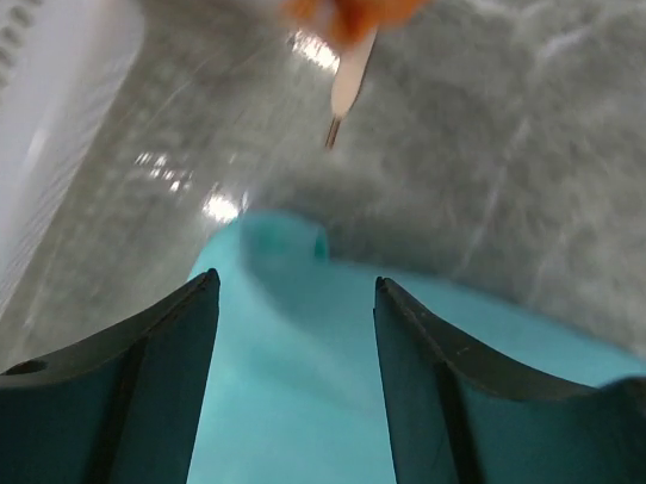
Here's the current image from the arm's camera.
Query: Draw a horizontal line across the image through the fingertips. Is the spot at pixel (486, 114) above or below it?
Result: above
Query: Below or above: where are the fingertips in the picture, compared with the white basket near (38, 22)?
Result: below
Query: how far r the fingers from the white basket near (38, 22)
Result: 15.5cm
